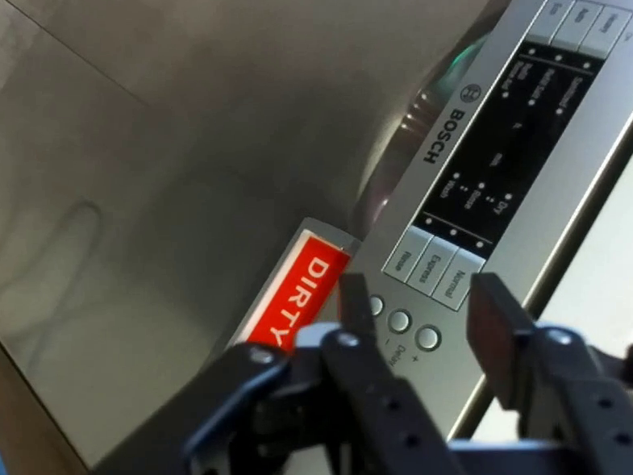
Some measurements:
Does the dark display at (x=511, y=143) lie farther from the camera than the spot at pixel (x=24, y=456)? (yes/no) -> No
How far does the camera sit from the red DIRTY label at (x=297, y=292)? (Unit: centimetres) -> Around 35.4 cm.
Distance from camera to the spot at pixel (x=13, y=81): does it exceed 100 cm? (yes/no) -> No
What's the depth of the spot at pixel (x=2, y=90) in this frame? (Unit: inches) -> 29.0 in or so.
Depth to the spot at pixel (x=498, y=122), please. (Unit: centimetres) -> Approximately 32.6 cm.
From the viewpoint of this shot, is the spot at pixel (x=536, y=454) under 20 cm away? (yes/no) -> Yes
